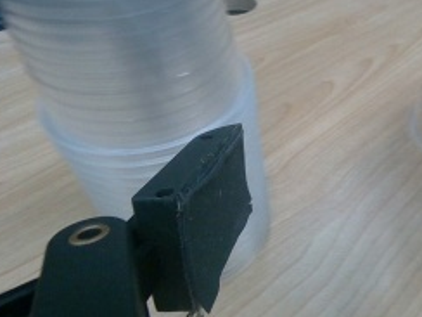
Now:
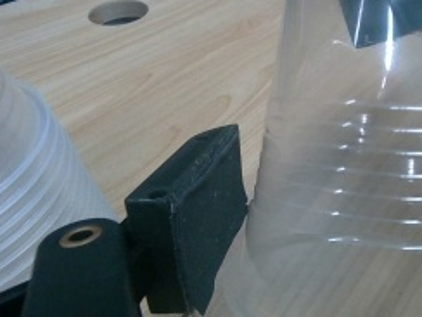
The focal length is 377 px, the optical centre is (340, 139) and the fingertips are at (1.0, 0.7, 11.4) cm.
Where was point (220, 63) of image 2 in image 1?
[322, 53]
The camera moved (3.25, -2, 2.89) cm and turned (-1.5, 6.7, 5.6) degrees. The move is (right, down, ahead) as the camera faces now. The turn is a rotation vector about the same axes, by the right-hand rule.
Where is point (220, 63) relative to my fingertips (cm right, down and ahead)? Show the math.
In image 1: (322, 53)
Lens distortion: small
Without the rotation = (322, 53) rotated by (1.5, -6.7, -5.6) degrees = (268, 46)
Parallax in x = 268 - 220 = 48 px
Pixels from centre = 268 - 340 = -72 px
Depth = (focal length · move right - pixels from centre · move ahead) / parallax = (377 · 3.25 - (-72) · 2.89) / 48 = (1225.25 - (-208.08)) / 48 = 1433.33 / 48 = 29.9 cm
Right of the camera = (x - centre x) · depth / focal length = (220 - 340) · 29.9 / 377 = -9.5 cm
Down from the camera = (y - centre y) · depth / focal length = (63 - 139) · 29.9 / 377 = -6.0 cm
From the fingertips = (right, down, depth) - fingertips = (-9.5, -6.0, 29.9) - (1.0, 0.7, 11.4) = (-10.5, -6.7, 18.5) cm
Between the fingers? no
